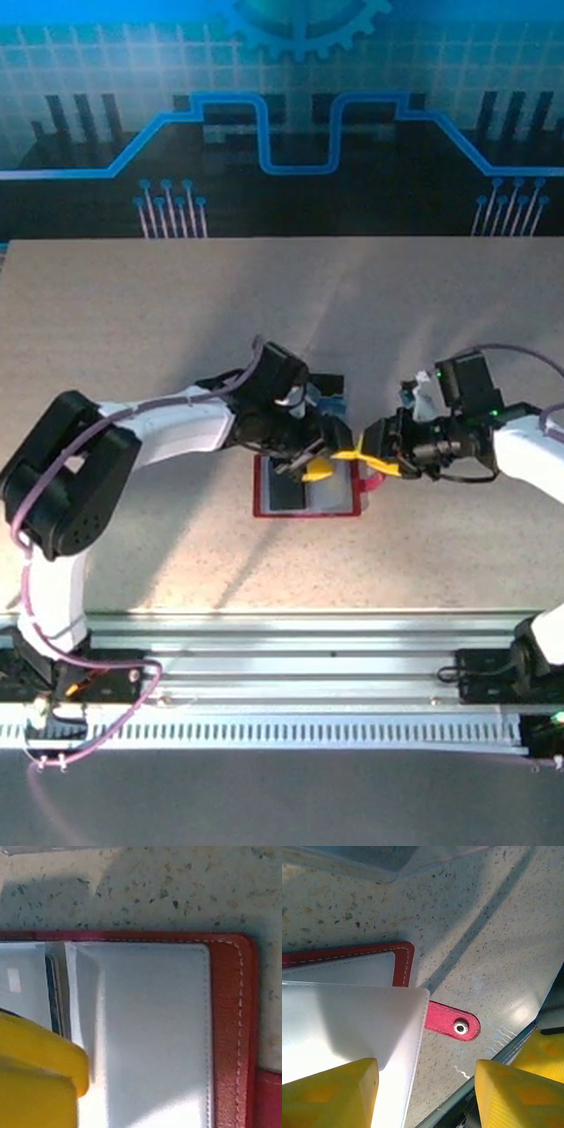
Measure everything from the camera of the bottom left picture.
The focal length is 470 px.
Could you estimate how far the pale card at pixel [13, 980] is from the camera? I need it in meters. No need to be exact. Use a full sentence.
From where the picture was taken, the pale card at pixel [13, 980] is about 0.20 metres away.
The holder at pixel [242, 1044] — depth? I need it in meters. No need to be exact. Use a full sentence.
From the viewpoint of this photo, the holder at pixel [242, 1044] is 0.14 metres away.
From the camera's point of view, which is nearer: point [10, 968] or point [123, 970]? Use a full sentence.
The nearer to the camera, of point [10, 968] and point [123, 970], is point [123, 970].
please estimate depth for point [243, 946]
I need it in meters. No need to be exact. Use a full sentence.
Seen from the camera, point [243, 946] lies at a depth of 0.14 metres.
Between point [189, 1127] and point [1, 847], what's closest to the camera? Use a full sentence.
Of point [189, 1127] and point [1, 847], the camera is closer to point [189, 1127].
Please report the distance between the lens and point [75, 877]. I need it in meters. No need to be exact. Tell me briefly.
In camera coordinates, point [75, 877] has a depth of 0.18 metres.
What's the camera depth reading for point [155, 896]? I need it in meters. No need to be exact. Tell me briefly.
Point [155, 896] appears at a camera distance of 0.16 metres.
